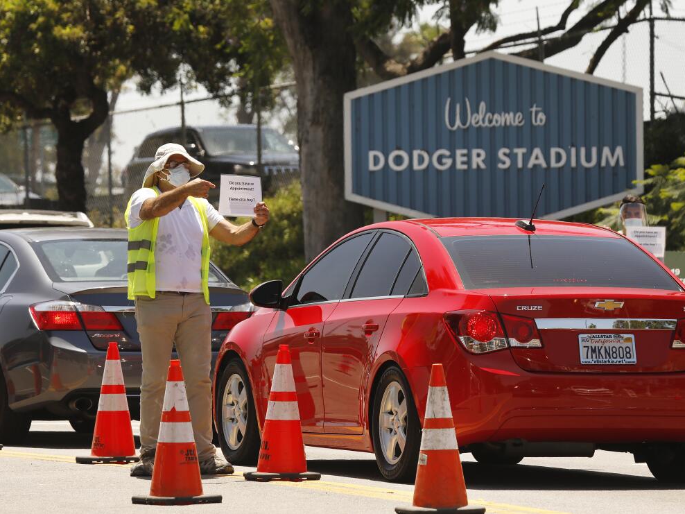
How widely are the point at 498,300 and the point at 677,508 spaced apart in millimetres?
1597

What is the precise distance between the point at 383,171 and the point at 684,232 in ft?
17.4

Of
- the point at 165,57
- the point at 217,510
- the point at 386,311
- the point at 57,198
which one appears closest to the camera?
the point at 217,510

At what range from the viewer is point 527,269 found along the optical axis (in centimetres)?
1692

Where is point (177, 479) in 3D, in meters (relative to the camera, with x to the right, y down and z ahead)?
(-0.80, 1.08, 14.95)

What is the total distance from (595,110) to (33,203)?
91.1 feet

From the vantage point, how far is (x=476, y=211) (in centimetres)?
3982

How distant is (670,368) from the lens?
16206 mm

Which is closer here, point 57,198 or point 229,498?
point 229,498

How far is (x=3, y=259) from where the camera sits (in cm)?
2426

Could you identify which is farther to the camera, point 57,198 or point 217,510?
point 57,198

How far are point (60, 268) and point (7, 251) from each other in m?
0.95

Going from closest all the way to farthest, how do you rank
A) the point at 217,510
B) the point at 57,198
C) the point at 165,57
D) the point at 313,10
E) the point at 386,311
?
the point at 217,510 < the point at 386,311 < the point at 313,10 < the point at 165,57 < the point at 57,198

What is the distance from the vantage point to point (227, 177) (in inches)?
778

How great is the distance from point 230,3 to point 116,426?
33.3 m

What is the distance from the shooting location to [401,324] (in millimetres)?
16751

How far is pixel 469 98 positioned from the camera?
131 feet

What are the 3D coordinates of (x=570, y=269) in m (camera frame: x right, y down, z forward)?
(1.26, 0.07, 17.02)

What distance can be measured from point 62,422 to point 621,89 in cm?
1295

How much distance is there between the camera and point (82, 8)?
53.2 m

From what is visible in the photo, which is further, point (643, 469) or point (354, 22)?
point (354, 22)

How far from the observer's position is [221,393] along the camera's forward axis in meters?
21.2

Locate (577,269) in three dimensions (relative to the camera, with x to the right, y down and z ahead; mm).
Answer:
(1298, 69, 17034)
